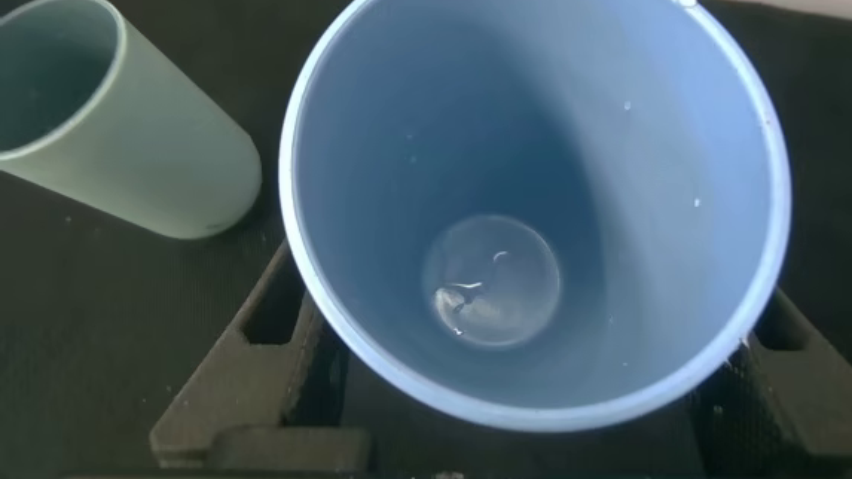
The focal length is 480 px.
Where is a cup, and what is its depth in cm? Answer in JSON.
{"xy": [116, 136], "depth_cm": 17.4}
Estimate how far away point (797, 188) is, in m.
0.220
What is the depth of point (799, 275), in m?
0.205
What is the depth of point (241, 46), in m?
0.293
